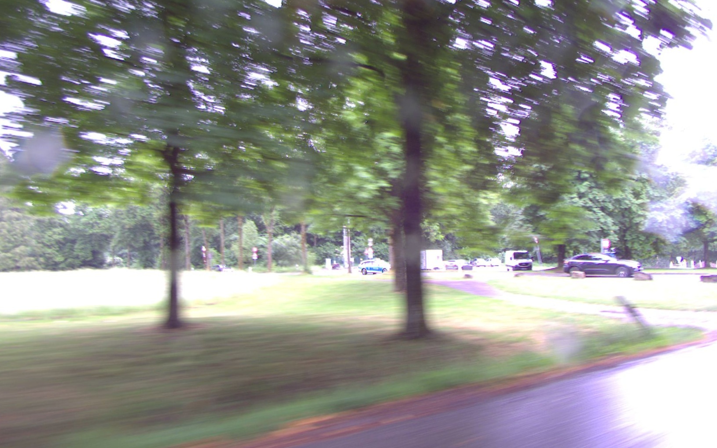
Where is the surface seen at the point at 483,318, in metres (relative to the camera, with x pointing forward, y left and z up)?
(11.44, -3.28, -2.39)

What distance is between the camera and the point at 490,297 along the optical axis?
1630cm

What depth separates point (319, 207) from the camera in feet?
38.5

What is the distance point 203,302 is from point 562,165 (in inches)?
586

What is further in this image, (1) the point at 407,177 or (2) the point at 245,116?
(1) the point at 407,177

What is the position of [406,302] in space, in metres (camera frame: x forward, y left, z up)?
(8.08, -0.90, -1.41)

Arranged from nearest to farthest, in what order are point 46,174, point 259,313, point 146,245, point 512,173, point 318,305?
point 512,173, point 46,174, point 259,313, point 318,305, point 146,245

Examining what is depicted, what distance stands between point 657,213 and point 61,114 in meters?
43.3

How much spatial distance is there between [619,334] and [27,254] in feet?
312

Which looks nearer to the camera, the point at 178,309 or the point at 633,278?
the point at 178,309

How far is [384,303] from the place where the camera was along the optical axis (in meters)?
15.5

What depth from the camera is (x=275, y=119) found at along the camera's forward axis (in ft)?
17.4

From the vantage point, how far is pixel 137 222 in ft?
249

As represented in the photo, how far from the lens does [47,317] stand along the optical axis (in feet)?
45.1

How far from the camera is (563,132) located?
28.9 ft

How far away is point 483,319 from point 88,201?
11962 millimetres

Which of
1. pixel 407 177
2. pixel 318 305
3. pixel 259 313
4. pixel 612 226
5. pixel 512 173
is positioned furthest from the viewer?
pixel 612 226

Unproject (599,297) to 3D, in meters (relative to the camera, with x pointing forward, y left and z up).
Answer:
(14.89, -8.19, -2.42)

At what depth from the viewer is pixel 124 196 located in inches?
544

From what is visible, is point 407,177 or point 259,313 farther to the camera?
point 259,313

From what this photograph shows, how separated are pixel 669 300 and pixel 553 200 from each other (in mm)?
7034

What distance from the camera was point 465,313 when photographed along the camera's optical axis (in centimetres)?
1218

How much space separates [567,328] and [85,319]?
13692 millimetres
